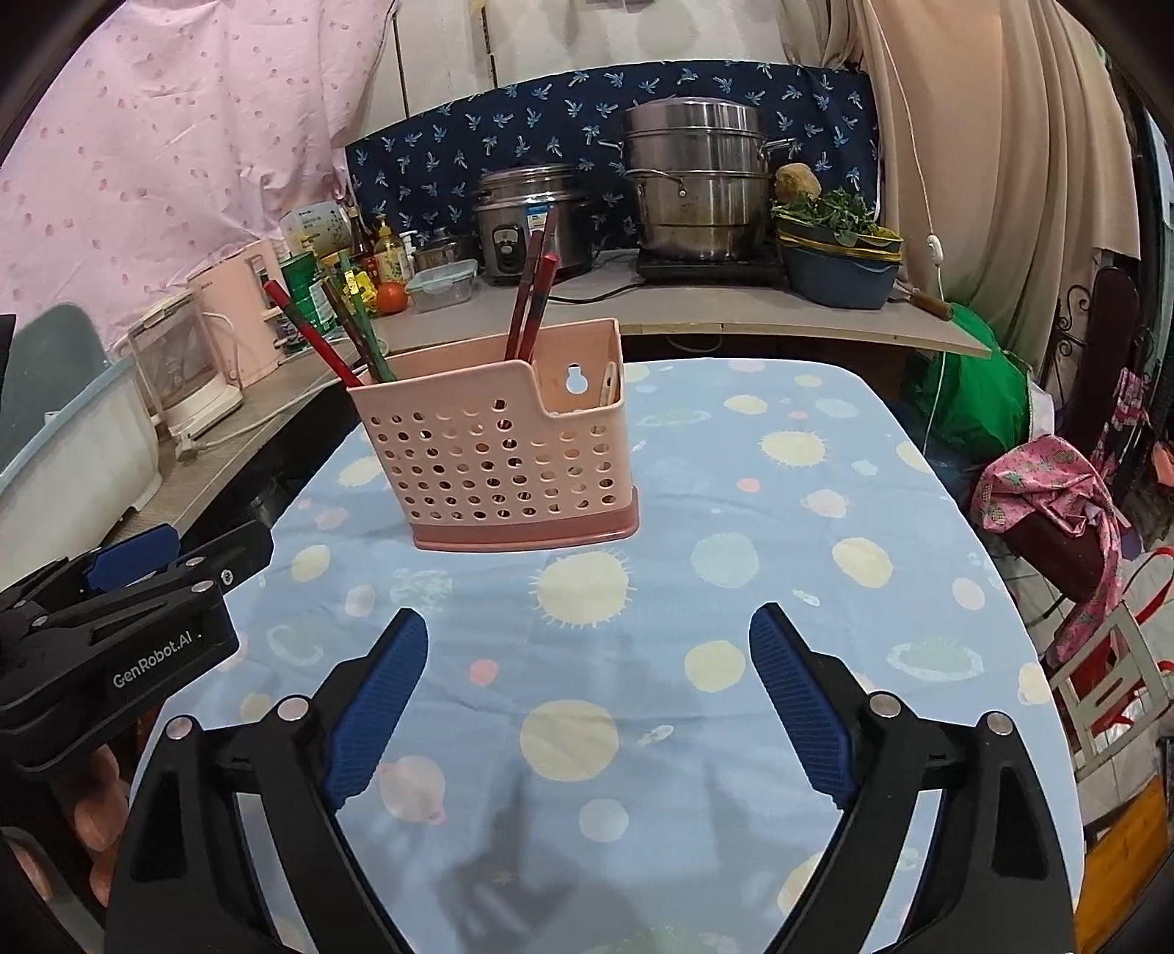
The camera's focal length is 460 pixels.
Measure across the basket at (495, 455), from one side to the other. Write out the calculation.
Real size ≈ 15.8 cm
Edge pixels: (480, 338), (509, 550)
Size in the image = √((509 − 480)² + (550 − 338)²) = 214 px
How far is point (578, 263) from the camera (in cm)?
89.0
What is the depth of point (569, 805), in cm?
18.9
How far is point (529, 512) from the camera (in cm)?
32.2
